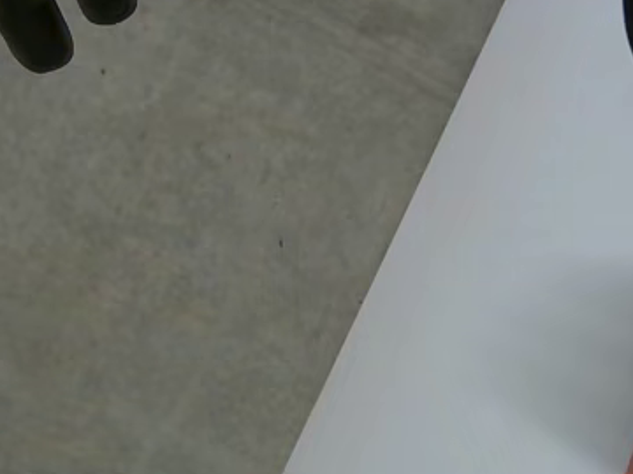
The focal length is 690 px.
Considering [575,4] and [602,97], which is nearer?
[602,97]

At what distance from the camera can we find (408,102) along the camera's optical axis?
0.686 metres

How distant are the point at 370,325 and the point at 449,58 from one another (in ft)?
0.915

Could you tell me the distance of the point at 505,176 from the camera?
51.0 cm

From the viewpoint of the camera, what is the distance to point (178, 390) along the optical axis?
66.5cm

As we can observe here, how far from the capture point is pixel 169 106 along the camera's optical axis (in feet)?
2.097

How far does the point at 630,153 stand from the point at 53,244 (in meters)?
0.487

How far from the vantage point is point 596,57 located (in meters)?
0.455

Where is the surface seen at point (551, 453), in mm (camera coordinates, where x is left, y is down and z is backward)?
(-112, 104, -330)

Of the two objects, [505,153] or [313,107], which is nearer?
[505,153]

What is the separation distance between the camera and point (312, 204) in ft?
2.215

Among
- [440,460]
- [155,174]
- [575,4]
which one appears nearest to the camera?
[440,460]

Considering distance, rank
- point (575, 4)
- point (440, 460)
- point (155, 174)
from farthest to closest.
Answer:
point (155, 174) > point (575, 4) > point (440, 460)

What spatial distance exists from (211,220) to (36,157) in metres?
0.168

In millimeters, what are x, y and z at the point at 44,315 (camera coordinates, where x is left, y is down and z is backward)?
(250, 72, -634)

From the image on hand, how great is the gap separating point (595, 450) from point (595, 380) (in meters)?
0.034

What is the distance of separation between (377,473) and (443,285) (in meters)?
0.146

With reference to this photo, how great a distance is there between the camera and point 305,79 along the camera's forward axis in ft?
2.175

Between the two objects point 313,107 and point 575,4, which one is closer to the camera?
point 575,4

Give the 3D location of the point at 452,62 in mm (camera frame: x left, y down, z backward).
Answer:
(-137, -176, -691)

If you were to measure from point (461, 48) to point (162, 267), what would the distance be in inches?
14.43

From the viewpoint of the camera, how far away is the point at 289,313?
26.79 inches

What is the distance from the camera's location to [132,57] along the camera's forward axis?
62.8cm
